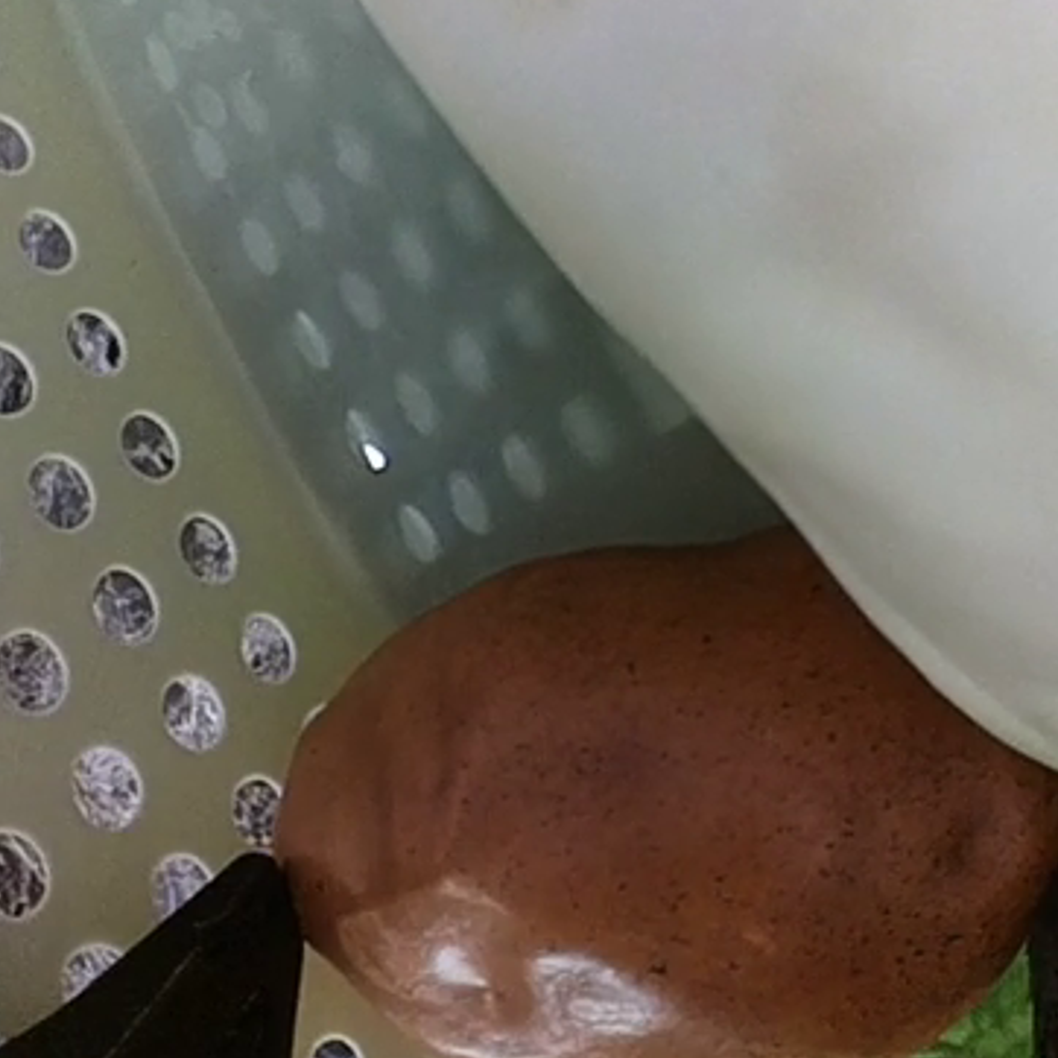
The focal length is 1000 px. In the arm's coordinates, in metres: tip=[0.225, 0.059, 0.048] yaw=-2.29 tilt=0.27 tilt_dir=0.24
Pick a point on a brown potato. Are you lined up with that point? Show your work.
Brown potato: pixel (676, 808)
Going straight down, the gripper lands at: (666, 922)
Offset right in the picture ≈ 0.002 m
Offset up in the picture ≈ 0.022 m
Picture right, in the arm's axes = (cos(yaw), sin(yaw)) = (cos(-2.29), sin(-2.29)) = (-0.659, -0.752)
Picture up, in the arm's axes = (-sin(yaw), cos(yaw)) = (0.752, -0.659)
Move = offset right * picture right + offset up * picture up = 0.002 * (-0.659, -0.752) + 0.022 * (0.752, -0.659) = (0.015, -0.016) m
Goal = tip + move = (0.225, 0.059) + (0.015, -0.016) = (0.240, 0.043) m
Distance to move = sqrt(0.015^2 + (-0.016)^2) = 0.022 m
Lined up (within 0.02 m)? 0.022 >= 0.02, so no
